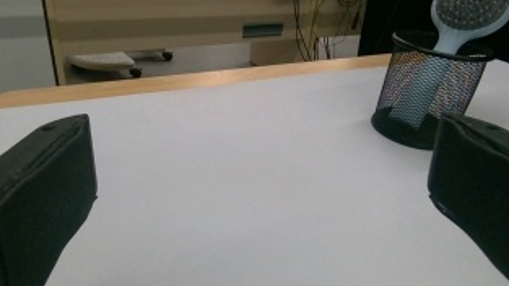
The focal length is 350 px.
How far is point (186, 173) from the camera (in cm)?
29.3
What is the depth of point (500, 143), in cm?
7.4
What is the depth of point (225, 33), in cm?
159.8
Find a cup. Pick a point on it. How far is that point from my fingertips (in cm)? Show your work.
Where the fingertips would meet: at (253, 129), depth ≈ 11.4 cm
Cup: at (431, 78), depth ≈ 32.3 cm
Ahead = object depth - fingertip depth = 32.3 - 11.4 = 20.9 cm
Right of the fingertips ≈ 18.2 cm
Down from the fingertips ≈ -3.2 cm
Distance = √(ahead² + right² + down²) = √(20.9² + 18.2² + (-3.2)²) = 27.9 cm
